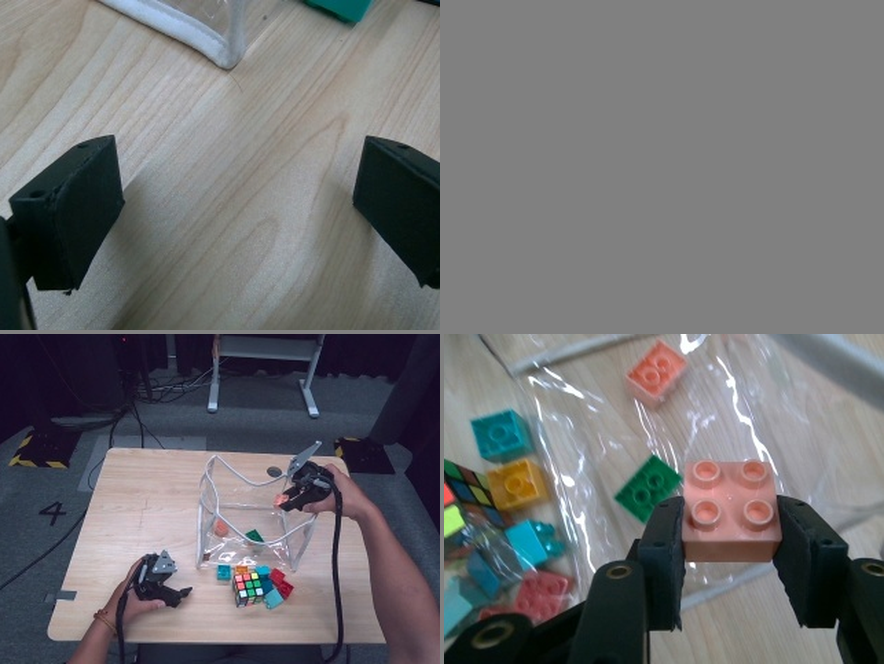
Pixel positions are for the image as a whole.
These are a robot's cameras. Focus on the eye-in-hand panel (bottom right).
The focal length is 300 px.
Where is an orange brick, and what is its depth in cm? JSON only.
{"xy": [658, 370], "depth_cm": 24.9}
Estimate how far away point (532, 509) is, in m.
0.243
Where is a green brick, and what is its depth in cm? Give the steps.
Position in the image: (649, 487)
Edge pixels: (628, 512), (669, 466)
Apparent span = √((669 − 628)² + (512 − 466)²) = 62 px
True span ≈ 4.7 cm
Depth = focal length × true span ÷ apparent span = 300 × 4.7 ÷ 62 = 22.7 cm
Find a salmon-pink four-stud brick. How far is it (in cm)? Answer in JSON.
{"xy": [730, 512], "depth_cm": 9.8}
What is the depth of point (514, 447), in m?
0.228
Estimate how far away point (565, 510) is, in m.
0.245
